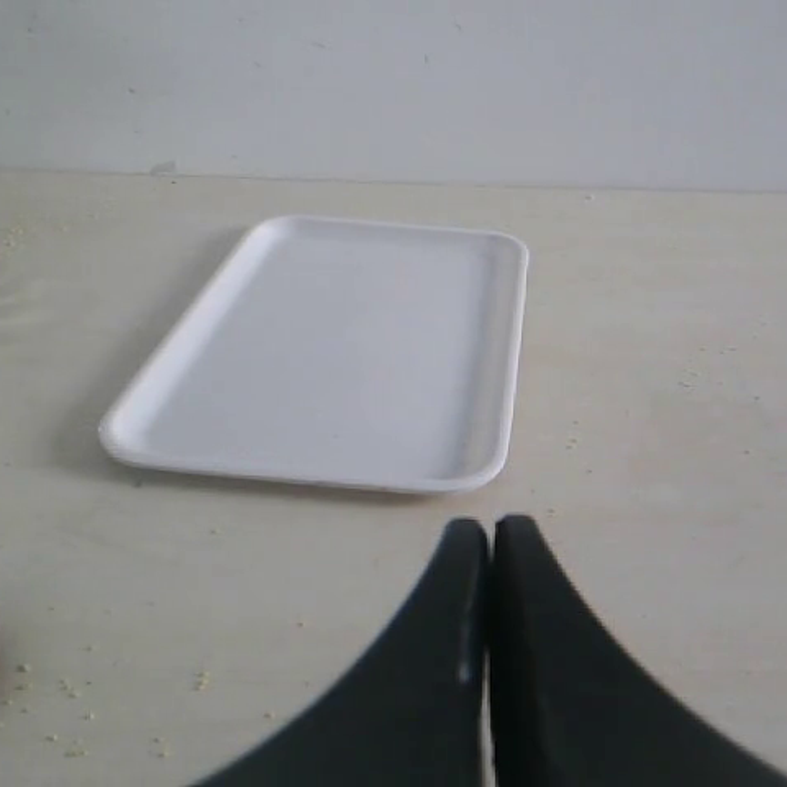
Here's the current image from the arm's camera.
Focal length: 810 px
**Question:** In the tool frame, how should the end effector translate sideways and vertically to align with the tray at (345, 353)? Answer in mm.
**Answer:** left: 83; down: 88

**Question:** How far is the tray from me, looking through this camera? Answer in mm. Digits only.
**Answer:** 467

